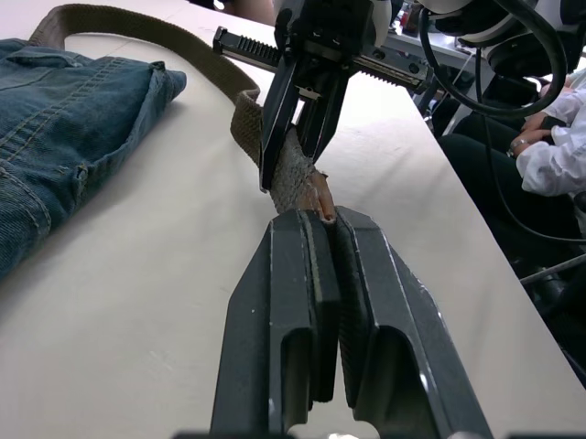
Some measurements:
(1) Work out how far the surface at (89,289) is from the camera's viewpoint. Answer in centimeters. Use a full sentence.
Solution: From where the picture was taken, the surface at (89,289) is about 15.6 centimeters away.
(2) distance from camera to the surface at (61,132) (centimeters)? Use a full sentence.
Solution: The surface at (61,132) is at a depth of 21.9 centimeters.
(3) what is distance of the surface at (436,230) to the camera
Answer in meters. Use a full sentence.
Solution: The surface at (436,230) sits 0.263 meters from the camera.
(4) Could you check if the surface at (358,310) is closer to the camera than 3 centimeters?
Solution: no
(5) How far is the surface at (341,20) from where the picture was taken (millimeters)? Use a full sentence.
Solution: The camera is separated from the surface at (341,20) by 182 millimeters.
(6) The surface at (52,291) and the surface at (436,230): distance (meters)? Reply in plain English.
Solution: Straight-line distance, the surface at (52,291) to the surface at (436,230): 0.237 meters.
